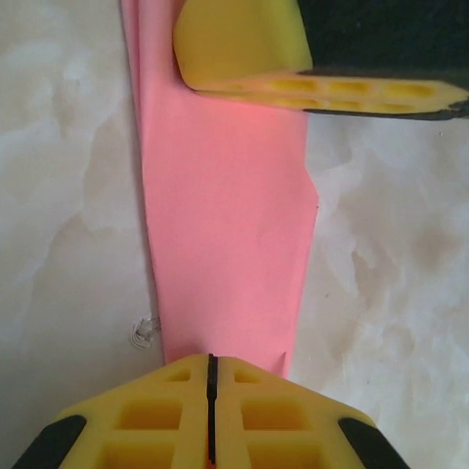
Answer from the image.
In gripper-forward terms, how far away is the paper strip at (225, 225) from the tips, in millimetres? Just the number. 22
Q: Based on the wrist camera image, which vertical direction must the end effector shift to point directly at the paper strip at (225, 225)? up
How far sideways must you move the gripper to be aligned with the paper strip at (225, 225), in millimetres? 3 right
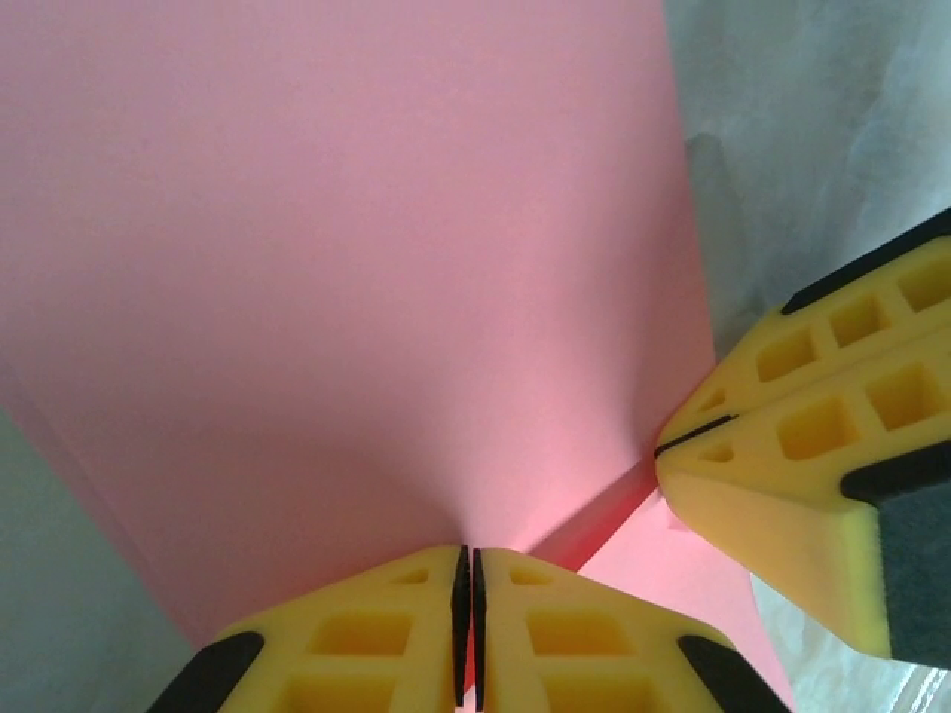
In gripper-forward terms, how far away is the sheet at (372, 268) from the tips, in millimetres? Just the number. 7
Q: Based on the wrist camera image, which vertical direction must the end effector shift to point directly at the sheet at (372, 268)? up
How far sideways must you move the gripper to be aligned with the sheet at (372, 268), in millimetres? 13 left
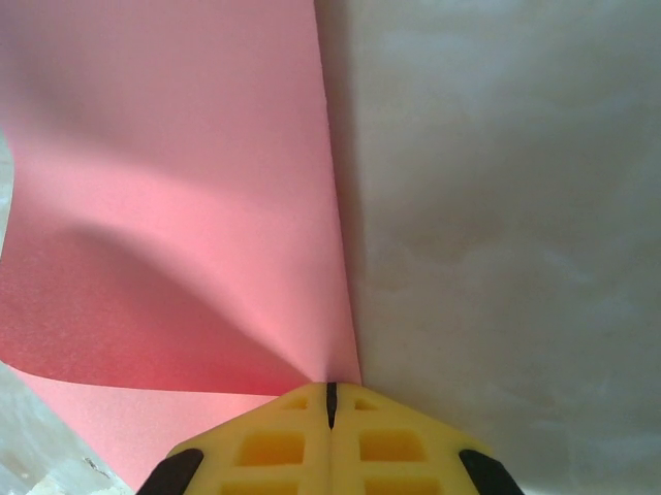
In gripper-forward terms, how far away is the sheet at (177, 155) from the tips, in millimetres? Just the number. 17
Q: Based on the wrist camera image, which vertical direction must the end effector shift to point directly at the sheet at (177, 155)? up
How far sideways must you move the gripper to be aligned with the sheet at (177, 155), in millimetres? 33 left
